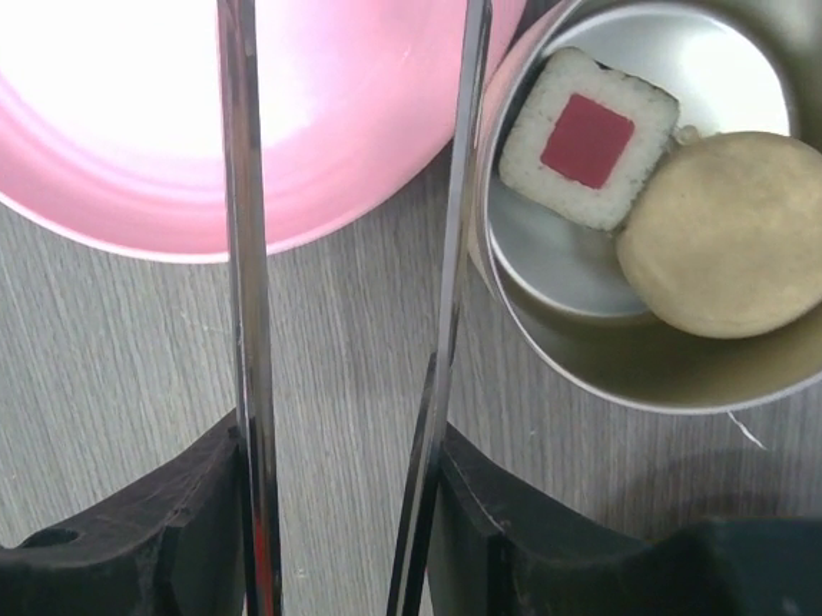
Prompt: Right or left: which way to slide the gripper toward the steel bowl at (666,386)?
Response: Right.

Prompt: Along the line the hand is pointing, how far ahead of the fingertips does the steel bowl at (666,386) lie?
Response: 2.0 centimeters.

